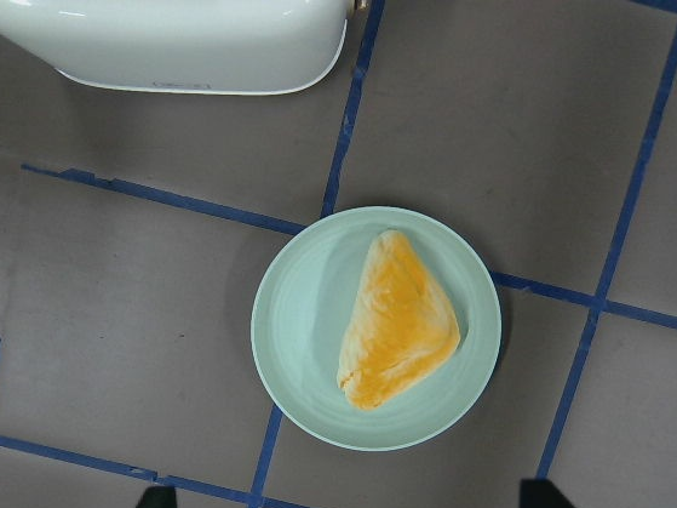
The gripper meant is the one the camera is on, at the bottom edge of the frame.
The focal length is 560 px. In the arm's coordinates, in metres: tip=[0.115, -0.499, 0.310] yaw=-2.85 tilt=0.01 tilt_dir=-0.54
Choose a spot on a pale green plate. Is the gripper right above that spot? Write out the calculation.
Pale green plate: at (302, 327)
Spot straight below the gripper: (322, 330)
Gap right in the picture ≈ -0.017 m
Gap up in the picture ≈ 0.002 m
Picture right, in the arm's axes = (cos(yaw), sin(yaw)) = (cos(-2.85), sin(-2.85)) = (-0.958, -0.287)
Picture up, in the arm's axes = (-sin(yaw), cos(yaw)) = (0.287, -0.958)
Move = gap right × picture right + gap up × picture up = -0.017 × (-0.958, -0.287) + 0.002 × (0.287, -0.958) = (0.017, 0.003) m
New position = tip + move = (0.115, -0.499) + (0.017, 0.003) = (0.132, -0.496) m
Length of the move = √(0.017² + 0.003²) = 0.017 m
Lined up (within 0.02 m)? 0.017 < 0.02, so yes
